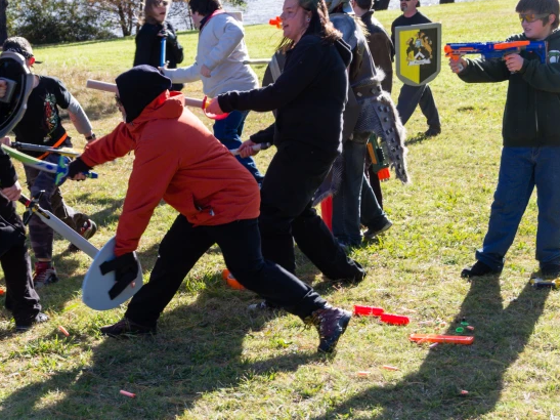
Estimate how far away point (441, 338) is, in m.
4.71
